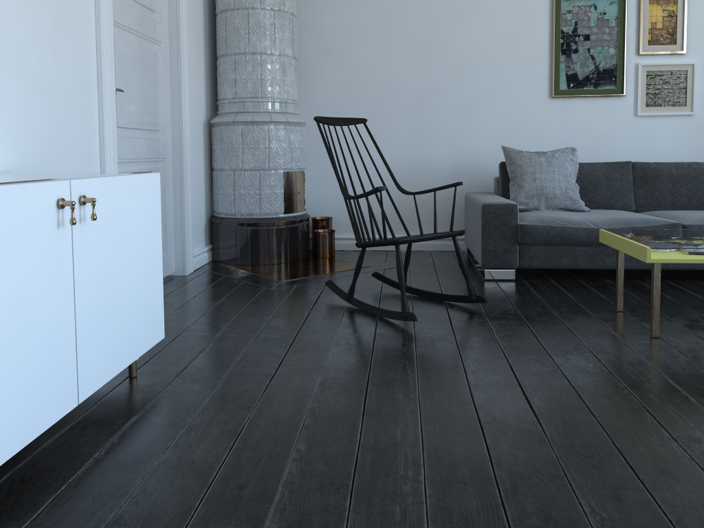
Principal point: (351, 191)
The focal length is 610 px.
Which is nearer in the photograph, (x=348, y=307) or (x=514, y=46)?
(x=348, y=307)

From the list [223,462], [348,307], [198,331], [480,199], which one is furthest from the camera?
[480,199]

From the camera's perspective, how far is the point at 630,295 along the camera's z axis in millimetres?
3314

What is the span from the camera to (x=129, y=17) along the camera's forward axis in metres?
3.33

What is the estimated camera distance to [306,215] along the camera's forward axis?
4613 mm

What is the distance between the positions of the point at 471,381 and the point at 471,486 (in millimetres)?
672

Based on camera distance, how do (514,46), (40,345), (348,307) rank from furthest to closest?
(514,46)
(348,307)
(40,345)

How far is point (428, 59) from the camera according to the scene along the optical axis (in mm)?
4814

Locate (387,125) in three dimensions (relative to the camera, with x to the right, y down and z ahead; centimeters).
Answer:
(28, -53, 487)

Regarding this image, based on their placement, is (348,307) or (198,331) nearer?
(198,331)

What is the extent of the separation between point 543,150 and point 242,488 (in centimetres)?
392

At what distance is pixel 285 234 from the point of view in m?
4.38

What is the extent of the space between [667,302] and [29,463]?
2957mm

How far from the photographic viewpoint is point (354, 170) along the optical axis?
492 cm

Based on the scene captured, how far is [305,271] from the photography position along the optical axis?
13.3 feet

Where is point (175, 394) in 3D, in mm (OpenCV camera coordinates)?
(-584, 673, 2006)

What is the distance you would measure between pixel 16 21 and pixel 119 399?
1.43m

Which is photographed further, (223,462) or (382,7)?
(382,7)

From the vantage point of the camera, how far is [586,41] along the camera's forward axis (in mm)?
4707

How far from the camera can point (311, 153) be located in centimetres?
494

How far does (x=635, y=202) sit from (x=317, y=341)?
2869 mm

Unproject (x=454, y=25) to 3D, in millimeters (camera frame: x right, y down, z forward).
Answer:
(812, -1311, 4780)

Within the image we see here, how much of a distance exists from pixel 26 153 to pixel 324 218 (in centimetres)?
282
